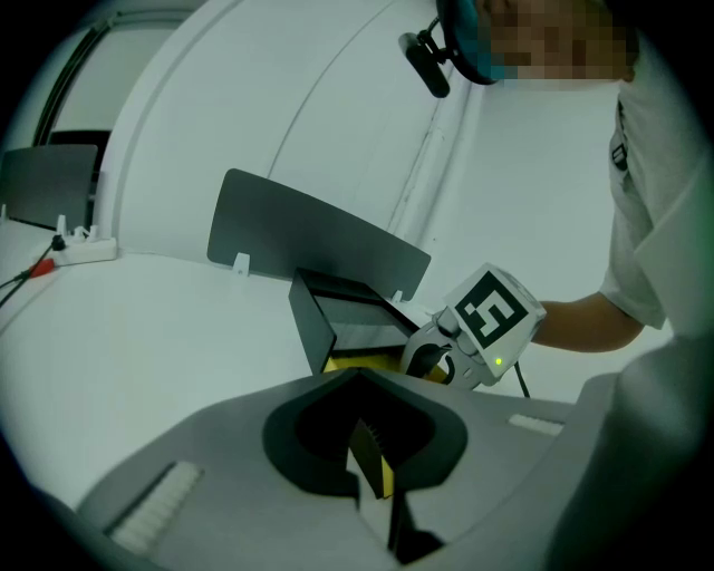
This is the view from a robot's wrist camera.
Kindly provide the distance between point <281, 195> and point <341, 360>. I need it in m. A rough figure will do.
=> approx 0.40m
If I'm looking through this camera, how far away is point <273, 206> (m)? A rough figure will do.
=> About 0.37m.
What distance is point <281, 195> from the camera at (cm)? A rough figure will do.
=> Roughly 37cm from the viewpoint.
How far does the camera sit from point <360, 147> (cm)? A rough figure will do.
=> 52cm.
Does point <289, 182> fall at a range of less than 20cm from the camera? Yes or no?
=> No.
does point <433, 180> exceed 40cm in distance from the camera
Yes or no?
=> Yes.
